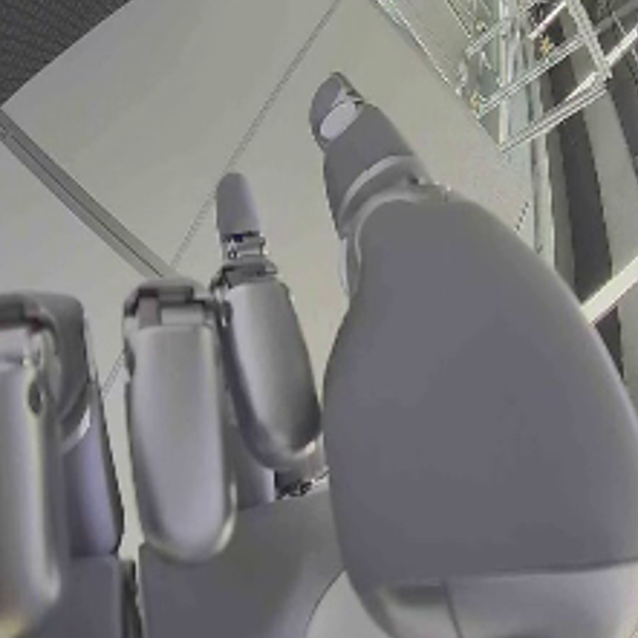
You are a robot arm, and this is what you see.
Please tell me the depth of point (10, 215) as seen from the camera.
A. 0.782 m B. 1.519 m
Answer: A
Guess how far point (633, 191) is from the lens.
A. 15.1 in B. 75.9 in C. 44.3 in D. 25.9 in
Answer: B
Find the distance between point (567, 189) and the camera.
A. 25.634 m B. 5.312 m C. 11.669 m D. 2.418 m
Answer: D
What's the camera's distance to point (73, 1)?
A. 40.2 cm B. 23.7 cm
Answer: B
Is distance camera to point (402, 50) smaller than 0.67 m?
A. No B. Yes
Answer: A
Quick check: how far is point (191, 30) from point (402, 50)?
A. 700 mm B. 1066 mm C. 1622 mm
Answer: A
